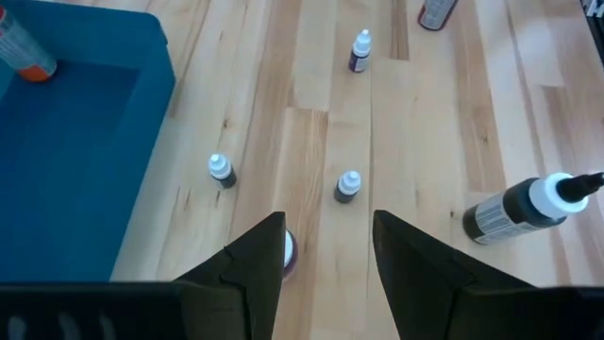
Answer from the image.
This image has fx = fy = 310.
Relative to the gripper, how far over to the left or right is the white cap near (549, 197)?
0.146 meters to the right
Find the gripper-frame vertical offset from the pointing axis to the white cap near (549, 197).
0.025 meters down
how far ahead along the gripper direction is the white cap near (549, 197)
0.080 meters
